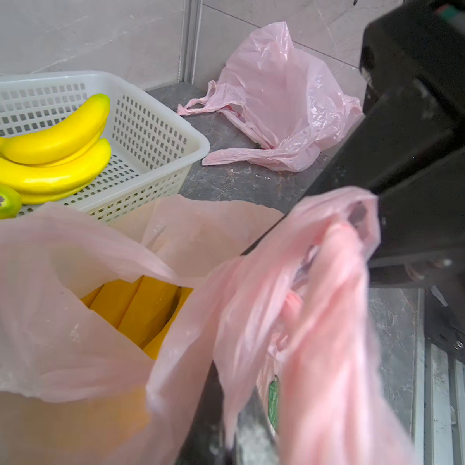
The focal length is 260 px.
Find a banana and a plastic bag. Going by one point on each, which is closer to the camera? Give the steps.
Banana: pixel (33, 179), depth ≈ 30.8 cm
Plastic bag: pixel (278, 94), depth ≈ 58.8 cm
Comparison: 30.8 < 58.8
Closer: banana
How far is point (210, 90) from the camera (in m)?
0.678
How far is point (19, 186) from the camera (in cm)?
30.1
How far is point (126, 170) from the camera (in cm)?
43.4
